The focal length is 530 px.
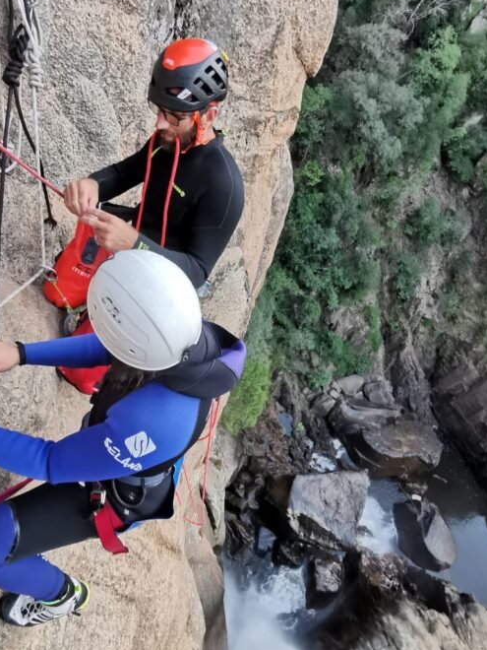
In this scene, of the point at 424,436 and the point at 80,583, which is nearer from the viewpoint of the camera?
the point at 80,583

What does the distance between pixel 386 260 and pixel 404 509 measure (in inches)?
235

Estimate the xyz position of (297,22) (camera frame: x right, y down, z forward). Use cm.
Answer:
(45, -257, 441)

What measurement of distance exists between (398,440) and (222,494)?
550 cm

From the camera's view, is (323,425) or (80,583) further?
(323,425)

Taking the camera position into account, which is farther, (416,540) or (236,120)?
(416,540)

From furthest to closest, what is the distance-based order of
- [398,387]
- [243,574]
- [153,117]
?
1. [398,387]
2. [243,574]
3. [153,117]

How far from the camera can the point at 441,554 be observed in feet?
37.1

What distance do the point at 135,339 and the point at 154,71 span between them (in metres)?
1.28

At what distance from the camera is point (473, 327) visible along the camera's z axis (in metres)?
14.5

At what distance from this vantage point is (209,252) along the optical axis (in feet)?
8.01

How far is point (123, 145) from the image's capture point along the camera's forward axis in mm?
3373

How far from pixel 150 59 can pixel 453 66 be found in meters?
11.4

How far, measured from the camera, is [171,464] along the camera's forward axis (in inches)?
79.9

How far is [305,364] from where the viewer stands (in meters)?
12.6

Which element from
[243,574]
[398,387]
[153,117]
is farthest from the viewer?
[398,387]

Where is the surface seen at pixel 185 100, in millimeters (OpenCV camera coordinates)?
(-252, -964, 2215)

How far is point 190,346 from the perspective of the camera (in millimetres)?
1748

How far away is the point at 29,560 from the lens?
7.38 feet

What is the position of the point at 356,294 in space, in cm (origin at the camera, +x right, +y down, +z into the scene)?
(263, -73, 1271)

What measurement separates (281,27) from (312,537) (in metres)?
8.50

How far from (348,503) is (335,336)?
387 centimetres

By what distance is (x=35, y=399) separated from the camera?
100 inches
